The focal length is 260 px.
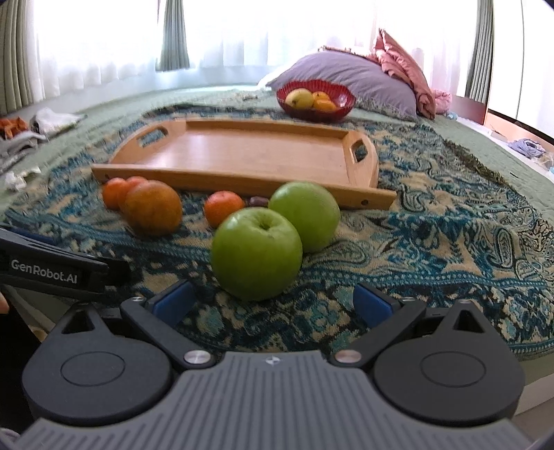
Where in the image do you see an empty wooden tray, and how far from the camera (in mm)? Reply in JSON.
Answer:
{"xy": [242, 155], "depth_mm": 352}

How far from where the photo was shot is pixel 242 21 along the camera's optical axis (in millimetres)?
1400

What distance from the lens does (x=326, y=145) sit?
41.1 centimetres

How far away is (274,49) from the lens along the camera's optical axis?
149.5 centimetres

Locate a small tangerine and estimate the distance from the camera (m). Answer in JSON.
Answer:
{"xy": [223, 207], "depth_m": 0.217}

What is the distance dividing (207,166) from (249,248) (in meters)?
0.215

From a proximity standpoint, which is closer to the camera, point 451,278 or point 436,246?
point 451,278

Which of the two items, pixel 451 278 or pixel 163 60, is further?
pixel 163 60

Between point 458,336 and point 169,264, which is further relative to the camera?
point 169,264

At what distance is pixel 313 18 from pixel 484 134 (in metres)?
1.271

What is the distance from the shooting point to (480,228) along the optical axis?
0.201 meters

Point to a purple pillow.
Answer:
[346,81]

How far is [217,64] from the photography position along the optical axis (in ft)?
5.315

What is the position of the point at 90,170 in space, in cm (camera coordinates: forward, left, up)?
(34.0, 30.4, 8.4)

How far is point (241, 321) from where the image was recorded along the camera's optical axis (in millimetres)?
150

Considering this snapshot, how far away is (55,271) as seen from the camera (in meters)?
0.089

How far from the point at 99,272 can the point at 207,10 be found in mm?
2021

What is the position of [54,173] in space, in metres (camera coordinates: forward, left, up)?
(0.318, 0.379, 0.082)

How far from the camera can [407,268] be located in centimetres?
18.0

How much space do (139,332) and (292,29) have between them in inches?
74.08

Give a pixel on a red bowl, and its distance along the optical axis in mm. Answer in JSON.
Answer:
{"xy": [316, 100], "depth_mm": 638}
